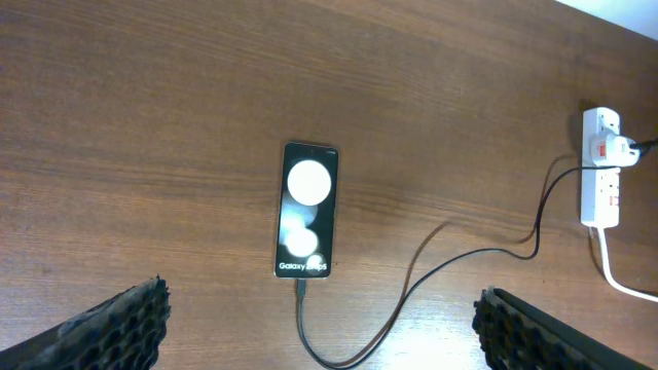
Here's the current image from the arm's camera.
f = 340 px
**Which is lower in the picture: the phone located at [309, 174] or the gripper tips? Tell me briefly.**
In the picture, the gripper tips appear lower than the phone located at [309, 174].

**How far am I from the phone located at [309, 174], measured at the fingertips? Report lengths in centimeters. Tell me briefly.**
32.8 centimetres, roughly.

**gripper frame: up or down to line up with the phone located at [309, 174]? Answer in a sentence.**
You'd move down.

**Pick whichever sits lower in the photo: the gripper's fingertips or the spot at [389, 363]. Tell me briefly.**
The spot at [389, 363] is lower in the photo.

